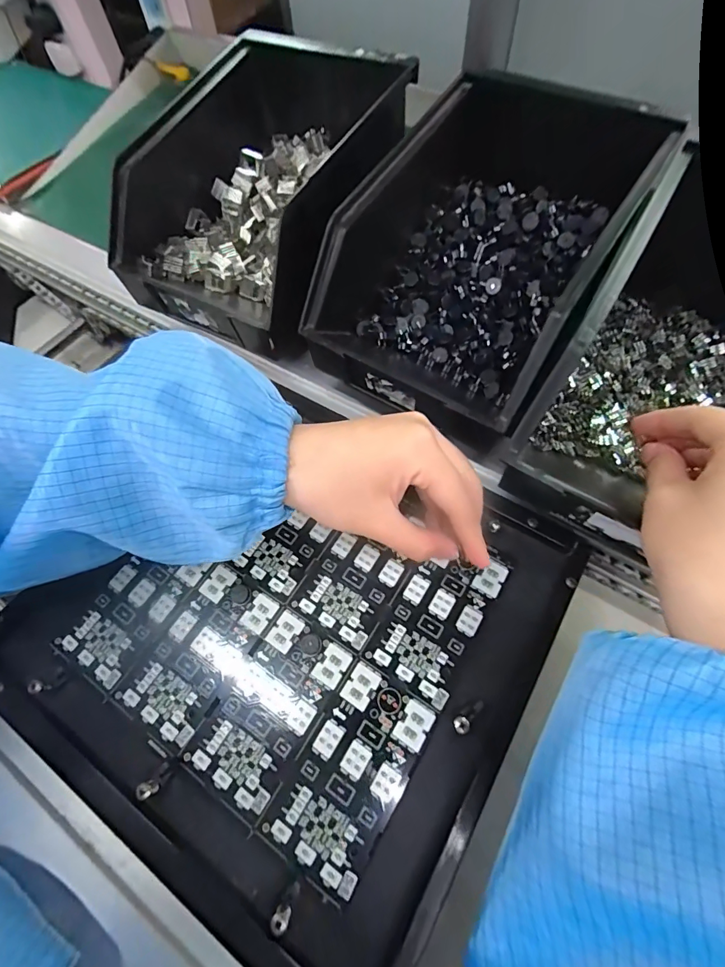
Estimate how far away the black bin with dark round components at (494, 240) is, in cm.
29.2
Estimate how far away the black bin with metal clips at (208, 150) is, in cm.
33.9
